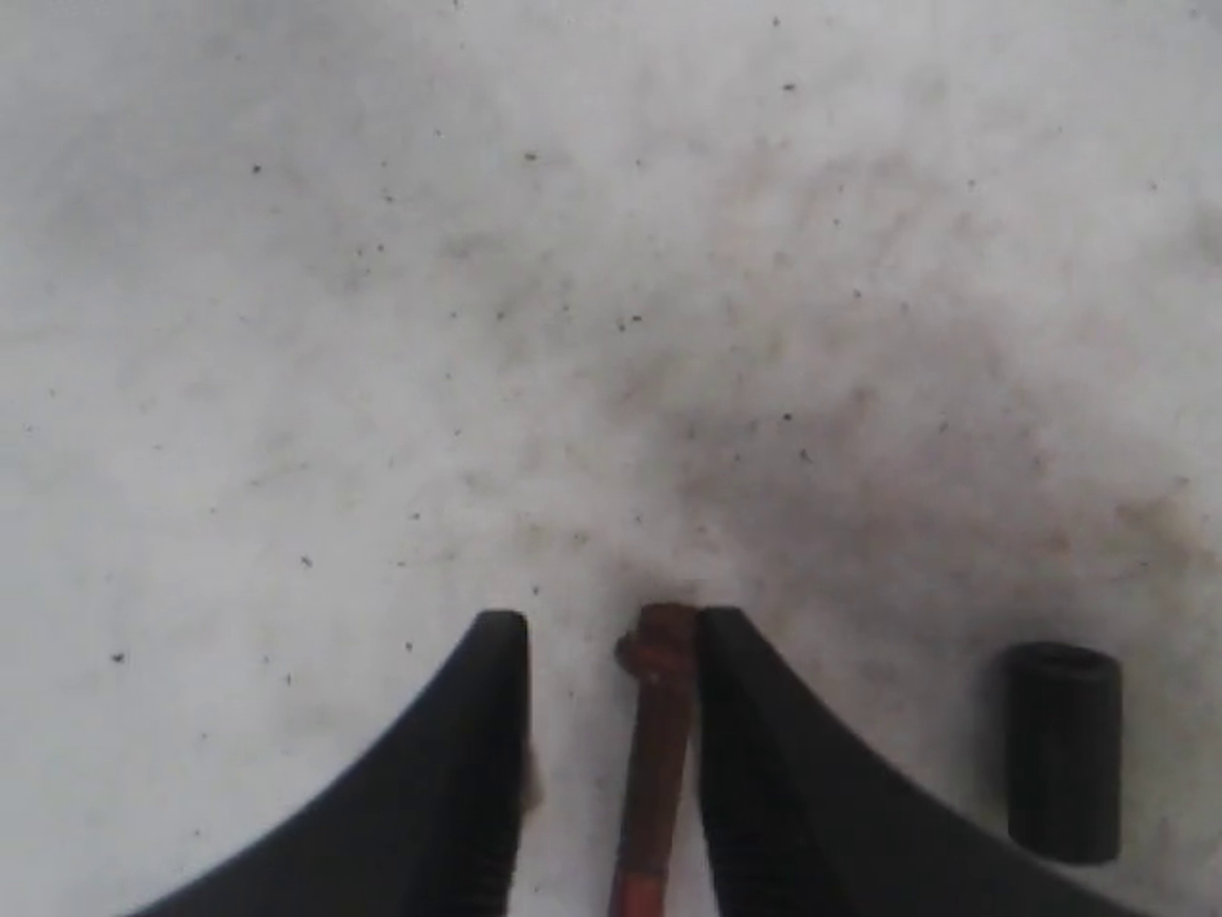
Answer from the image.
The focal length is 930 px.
Width of the short black sleeve please. A rough figure will do. Don't use digits.
two centimetres
